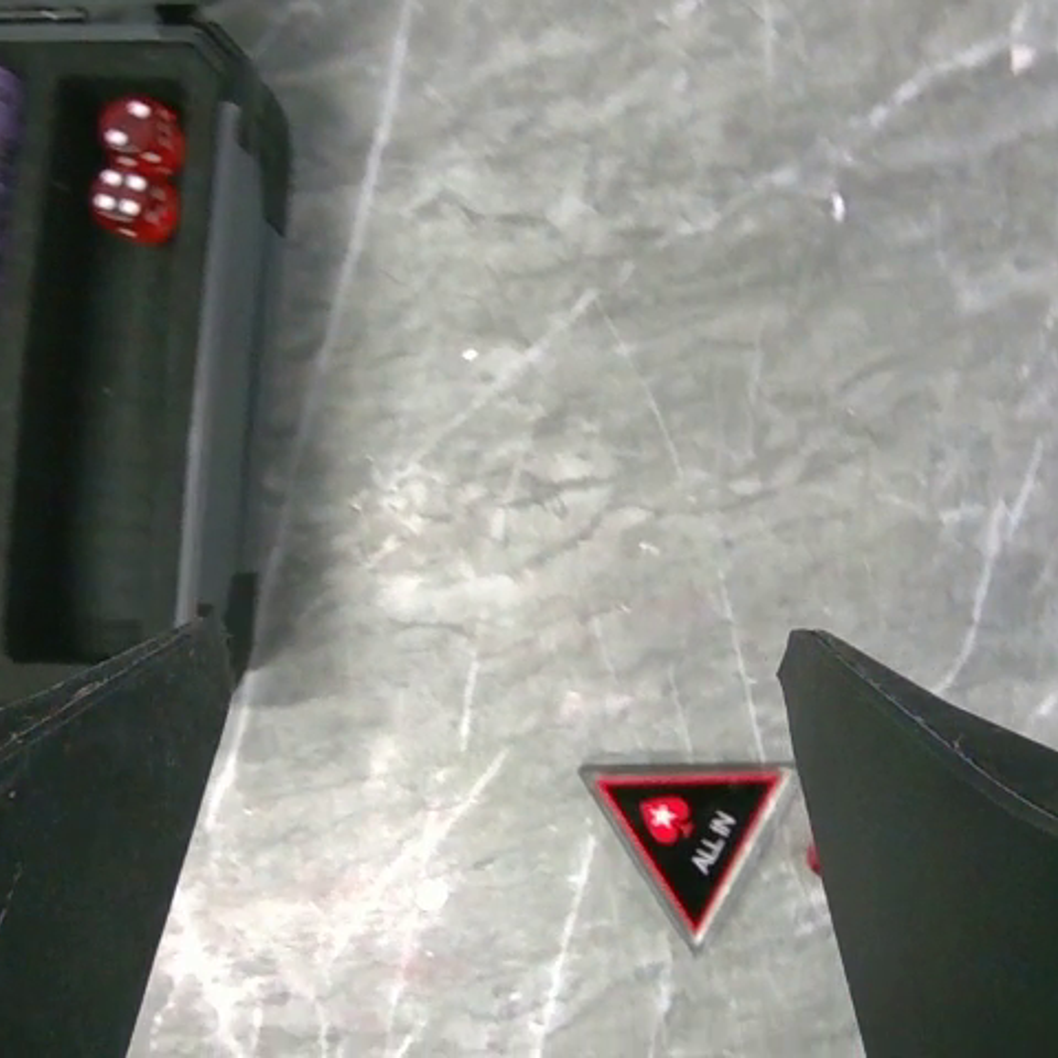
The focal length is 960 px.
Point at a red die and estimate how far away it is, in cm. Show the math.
Position in the image: (139, 131)
Edges: (100, 136), (181, 136)
Span in pixels = 181 − 100 = 81 px
Physical span ≈ 2.3 cm
Depth = focal length × physical span / span in pixels = 960 × 2.3 / 81 = 27.3 cm
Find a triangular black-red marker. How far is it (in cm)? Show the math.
Position in the image: (693, 814)
Edges: (685, 765), (685, 937)
Span in pixels = 937 − 765 = 172 px
Physical span ≈ 5.5 cm
Depth = focal length × physical span / span in pixels = 960 × 5.5 / 172 = 30.7 cm
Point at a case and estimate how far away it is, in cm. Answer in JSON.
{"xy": [29, 512], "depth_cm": 27.9}
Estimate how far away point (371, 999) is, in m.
0.32
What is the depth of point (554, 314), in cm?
32.0
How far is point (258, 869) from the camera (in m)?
0.33
